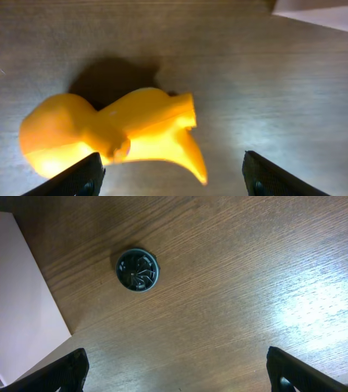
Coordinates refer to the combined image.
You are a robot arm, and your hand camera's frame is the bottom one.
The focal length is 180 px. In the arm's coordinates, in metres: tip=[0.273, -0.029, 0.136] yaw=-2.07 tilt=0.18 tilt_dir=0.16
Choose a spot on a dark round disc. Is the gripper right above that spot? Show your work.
Dark round disc: pixel (138, 269)
Going straight down, the gripper lands at: (184, 288)
Error right in the picture ≈ -0.056 m
Error up in the picture ≈ 0.028 m
Picture right, in the arm's axes = (cos(yaw), sin(yaw)) = (cos(-2.07), sin(-2.07)) = (-0.479, -0.878)
Picture up, in the arm's axes = (-sin(yaw), cos(yaw)) = (0.878, -0.479)
Move = error right · picture right + error up · picture up = -0.056 · (-0.479, -0.878) + 0.028 · (0.878, -0.479) = (0.051, 0.036) m
Target = tip + move = (0.273, -0.029) + (0.051, 0.036) = (0.324, 0.007) m
Length of the move = √(0.051² + 0.036²) = 0.062 m
Lined up (within 0.02 m)? 0.062 ≥ 0.02, so no
